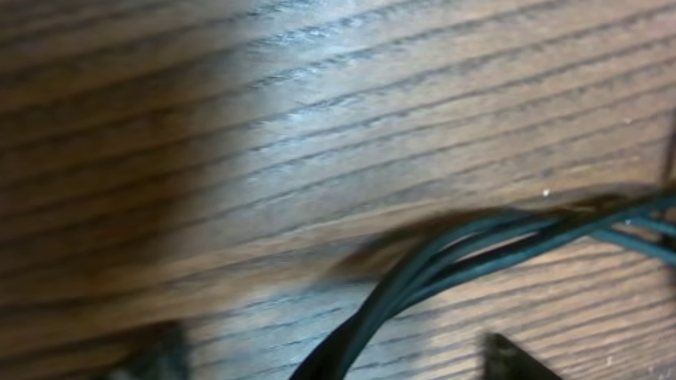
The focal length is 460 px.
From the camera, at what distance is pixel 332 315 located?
4.18 inches

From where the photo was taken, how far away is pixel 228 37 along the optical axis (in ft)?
0.276

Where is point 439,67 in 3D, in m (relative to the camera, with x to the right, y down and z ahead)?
(0.021, -0.026, 0.098)

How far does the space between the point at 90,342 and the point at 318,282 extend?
1.85 inches

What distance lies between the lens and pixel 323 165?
0.096 metres

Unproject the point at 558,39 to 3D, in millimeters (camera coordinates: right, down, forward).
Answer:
(51, -35, 106)

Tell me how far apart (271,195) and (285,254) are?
0.044 ft

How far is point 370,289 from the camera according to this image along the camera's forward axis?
0.107 meters

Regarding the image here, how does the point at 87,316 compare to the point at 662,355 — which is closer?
the point at 87,316

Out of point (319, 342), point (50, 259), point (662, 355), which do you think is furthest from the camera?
point (662, 355)

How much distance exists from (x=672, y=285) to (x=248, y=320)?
129 millimetres

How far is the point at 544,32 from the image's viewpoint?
0.104m

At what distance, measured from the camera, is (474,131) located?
10.5 cm

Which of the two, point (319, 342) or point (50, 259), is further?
point (319, 342)

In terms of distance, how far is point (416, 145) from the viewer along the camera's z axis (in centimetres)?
10.1

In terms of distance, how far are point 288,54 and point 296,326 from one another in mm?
59

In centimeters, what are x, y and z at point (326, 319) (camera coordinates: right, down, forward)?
(-0.3, 3.0, 10.6)

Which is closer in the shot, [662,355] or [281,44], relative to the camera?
[281,44]

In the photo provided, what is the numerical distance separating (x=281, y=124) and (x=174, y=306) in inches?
1.69

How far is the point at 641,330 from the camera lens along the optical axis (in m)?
0.142

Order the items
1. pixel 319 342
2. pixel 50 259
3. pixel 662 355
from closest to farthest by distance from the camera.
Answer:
1. pixel 50 259
2. pixel 319 342
3. pixel 662 355

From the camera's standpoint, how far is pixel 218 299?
0.318 ft

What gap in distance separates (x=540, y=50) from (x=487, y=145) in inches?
0.97
